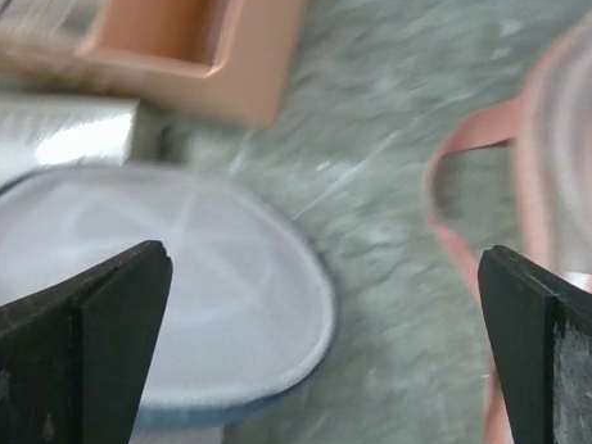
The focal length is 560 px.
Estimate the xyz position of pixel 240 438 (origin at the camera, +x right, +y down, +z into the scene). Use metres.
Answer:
(-0.029, 0.116, 0.310)

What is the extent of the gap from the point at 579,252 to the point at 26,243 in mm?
239

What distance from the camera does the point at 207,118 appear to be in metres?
0.335

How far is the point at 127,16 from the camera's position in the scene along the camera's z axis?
270 mm

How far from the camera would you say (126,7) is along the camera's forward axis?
26.9 cm

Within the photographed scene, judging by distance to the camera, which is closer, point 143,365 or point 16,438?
point 16,438

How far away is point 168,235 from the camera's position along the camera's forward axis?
0.250 metres

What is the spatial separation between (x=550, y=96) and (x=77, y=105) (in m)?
0.253

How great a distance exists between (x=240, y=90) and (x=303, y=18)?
91 millimetres

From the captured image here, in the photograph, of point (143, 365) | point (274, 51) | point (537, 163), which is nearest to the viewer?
point (143, 365)

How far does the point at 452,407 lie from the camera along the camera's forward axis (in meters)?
0.285

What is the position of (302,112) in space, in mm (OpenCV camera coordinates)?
(4, -64, 321)

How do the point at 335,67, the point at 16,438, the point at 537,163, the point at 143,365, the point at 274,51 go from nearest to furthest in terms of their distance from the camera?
the point at 16,438
the point at 143,365
the point at 537,163
the point at 274,51
the point at 335,67

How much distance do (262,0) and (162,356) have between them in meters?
0.168

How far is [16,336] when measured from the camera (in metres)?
0.089

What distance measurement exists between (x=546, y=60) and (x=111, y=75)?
8.79 inches

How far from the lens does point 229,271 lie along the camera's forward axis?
9.75 inches

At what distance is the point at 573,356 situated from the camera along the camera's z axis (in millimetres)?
86

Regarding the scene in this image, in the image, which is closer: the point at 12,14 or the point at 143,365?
the point at 143,365

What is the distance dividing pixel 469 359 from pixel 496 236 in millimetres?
65

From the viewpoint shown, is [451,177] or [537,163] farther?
[451,177]

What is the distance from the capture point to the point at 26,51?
289 millimetres

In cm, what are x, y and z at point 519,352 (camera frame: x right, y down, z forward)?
(4.6, 2.7, 11.3)
